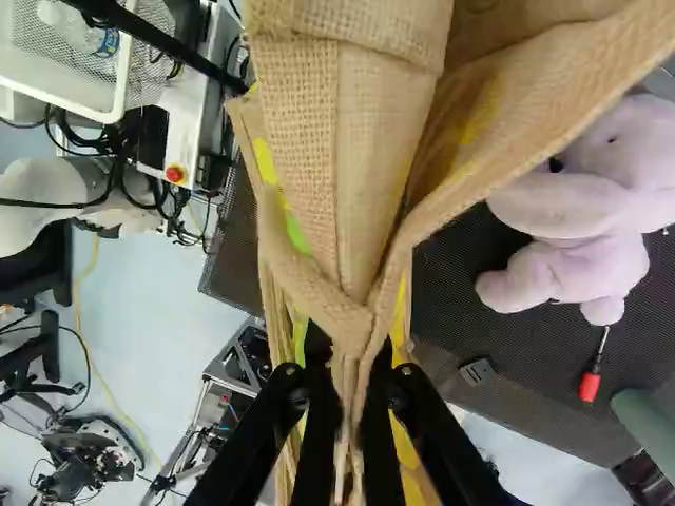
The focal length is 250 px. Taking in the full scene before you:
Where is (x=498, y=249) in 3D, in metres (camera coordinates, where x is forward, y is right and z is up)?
(0.418, 0.251, 0.024)

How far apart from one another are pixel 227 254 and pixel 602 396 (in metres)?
0.819

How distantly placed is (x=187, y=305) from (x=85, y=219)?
79.6 cm

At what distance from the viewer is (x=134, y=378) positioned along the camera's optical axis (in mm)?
1456

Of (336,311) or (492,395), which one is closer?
(336,311)

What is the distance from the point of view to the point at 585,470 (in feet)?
4.875

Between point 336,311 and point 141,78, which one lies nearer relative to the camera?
point 336,311

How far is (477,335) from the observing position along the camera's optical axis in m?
0.485

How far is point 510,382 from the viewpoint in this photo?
52.2 cm

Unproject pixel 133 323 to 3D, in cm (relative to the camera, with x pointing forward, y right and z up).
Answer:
(132.1, -113.2, -31.4)

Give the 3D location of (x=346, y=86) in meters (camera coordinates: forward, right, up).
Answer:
(0.073, 0.000, 0.052)

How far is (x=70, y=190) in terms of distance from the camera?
1.467 feet

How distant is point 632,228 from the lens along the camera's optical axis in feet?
0.781

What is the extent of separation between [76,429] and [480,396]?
2396mm

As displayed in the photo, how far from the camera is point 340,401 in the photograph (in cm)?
11.1

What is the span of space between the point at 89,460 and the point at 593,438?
2.542m

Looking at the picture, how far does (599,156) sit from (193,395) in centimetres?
190.3

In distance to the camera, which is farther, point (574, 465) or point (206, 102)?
point (574, 465)

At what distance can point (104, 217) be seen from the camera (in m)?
0.550

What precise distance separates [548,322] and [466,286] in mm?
174

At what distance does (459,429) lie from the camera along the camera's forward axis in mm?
97

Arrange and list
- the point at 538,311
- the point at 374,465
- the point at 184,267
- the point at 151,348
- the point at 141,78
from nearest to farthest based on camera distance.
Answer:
the point at 374,465
the point at 141,78
the point at 538,311
the point at 184,267
the point at 151,348

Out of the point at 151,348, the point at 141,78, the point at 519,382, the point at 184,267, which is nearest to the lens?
the point at 141,78
